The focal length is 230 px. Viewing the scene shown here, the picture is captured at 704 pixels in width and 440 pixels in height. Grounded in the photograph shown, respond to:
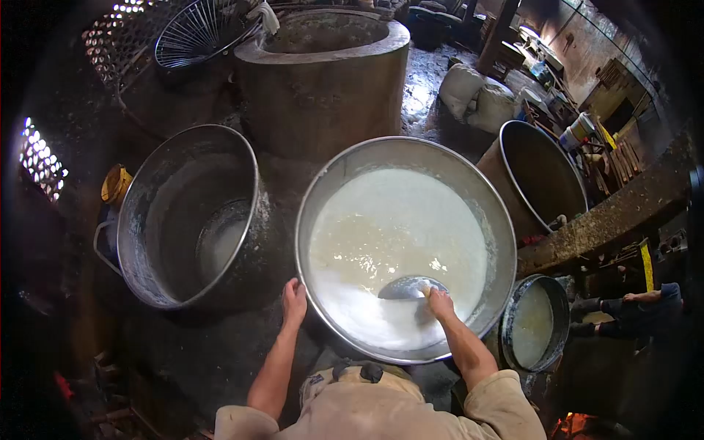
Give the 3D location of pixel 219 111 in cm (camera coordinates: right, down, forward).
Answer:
(-133.5, -105.4, 164.7)

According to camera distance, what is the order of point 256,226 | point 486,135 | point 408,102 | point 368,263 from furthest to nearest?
point 486,135 → point 408,102 → point 368,263 → point 256,226

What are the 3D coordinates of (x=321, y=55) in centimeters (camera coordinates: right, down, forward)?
(-17.7, -77.8, 83.4)

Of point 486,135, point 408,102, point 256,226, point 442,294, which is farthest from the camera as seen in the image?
point 486,135

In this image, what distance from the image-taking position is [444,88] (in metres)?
2.003

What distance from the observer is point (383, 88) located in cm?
121.2

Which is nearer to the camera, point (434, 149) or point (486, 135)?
point (434, 149)

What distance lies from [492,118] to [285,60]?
182.1 cm

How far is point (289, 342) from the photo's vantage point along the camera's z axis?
41.9 centimetres

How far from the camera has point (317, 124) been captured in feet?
3.861

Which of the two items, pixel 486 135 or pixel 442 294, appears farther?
pixel 486 135

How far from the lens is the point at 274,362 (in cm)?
38.6

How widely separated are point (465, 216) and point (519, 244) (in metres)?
0.336

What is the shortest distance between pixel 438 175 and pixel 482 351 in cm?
74.6

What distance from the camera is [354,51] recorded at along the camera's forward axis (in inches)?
34.25

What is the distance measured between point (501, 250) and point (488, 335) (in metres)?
0.333

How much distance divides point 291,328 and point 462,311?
64.7 centimetres

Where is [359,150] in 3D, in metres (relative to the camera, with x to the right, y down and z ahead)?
(0.000, -0.267, 0.817)

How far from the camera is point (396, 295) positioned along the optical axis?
0.727 m

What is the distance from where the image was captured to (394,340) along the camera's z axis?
67.1 cm

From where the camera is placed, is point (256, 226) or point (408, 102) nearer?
point (256, 226)

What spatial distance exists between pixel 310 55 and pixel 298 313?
1.079 metres

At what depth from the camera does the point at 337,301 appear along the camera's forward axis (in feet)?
2.578
